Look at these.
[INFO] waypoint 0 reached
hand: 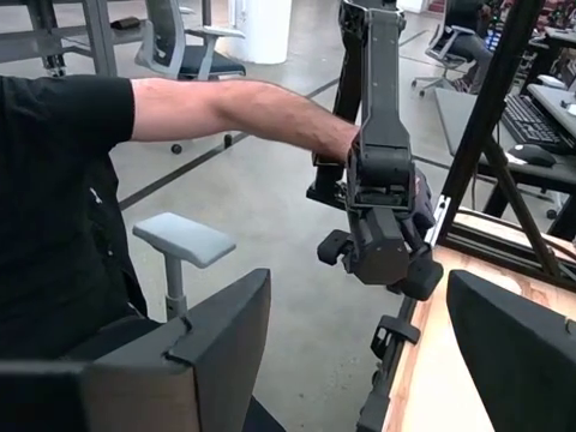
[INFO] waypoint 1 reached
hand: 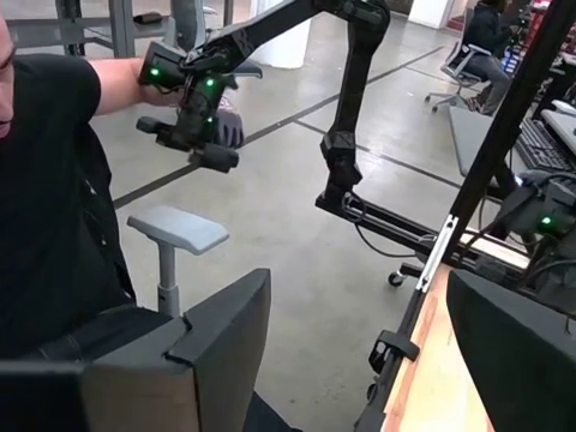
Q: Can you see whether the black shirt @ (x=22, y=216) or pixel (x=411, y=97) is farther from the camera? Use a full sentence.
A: Of the black shirt @ (x=22, y=216) and pixel (x=411, y=97), the more remote from the camera is pixel (x=411, y=97).
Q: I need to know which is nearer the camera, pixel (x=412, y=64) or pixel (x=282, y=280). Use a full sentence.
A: Measured from the camera, the closer of pixel (x=412, y=64) and pixel (x=282, y=280) is pixel (x=282, y=280).
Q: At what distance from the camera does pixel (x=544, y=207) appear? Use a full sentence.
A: Pixel (x=544, y=207) sits 47.6 centimeters from the camera.
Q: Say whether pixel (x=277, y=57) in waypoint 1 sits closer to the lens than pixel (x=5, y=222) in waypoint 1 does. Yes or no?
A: No
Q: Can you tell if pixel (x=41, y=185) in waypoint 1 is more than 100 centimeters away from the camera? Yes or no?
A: No
